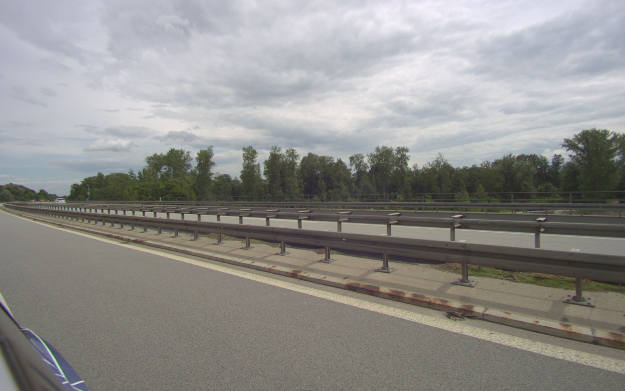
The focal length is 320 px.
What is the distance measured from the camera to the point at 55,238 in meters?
13.2

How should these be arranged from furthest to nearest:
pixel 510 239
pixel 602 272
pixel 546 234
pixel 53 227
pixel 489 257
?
pixel 53 227 → pixel 510 239 → pixel 546 234 → pixel 489 257 → pixel 602 272

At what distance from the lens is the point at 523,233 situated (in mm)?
5654

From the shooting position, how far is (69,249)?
10.3 metres

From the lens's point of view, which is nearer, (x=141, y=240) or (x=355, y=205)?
(x=141, y=240)

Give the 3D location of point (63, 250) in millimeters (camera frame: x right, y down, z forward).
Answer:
(-7428, 1668, 9889)

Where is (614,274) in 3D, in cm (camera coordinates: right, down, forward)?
(331, 84, 351)

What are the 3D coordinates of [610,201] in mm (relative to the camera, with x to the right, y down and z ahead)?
(14046, 343, 15083)

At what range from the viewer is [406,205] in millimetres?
20321

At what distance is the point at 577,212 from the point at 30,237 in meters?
24.4

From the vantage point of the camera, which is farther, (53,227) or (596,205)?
(53,227)

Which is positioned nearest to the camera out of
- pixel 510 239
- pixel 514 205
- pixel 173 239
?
pixel 510 239

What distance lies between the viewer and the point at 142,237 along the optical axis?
39.3 ft

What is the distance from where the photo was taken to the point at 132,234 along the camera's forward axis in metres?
12.8

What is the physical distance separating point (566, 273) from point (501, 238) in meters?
5.57

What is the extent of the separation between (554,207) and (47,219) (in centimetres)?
3341

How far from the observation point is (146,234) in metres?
12.7

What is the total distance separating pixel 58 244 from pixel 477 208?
750 inches

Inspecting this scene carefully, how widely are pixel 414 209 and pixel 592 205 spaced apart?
27.1ft

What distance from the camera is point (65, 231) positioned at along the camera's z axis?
1646cm

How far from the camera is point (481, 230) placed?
239 inches

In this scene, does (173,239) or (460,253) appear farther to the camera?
(173,239)

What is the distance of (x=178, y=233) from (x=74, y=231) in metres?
8.16
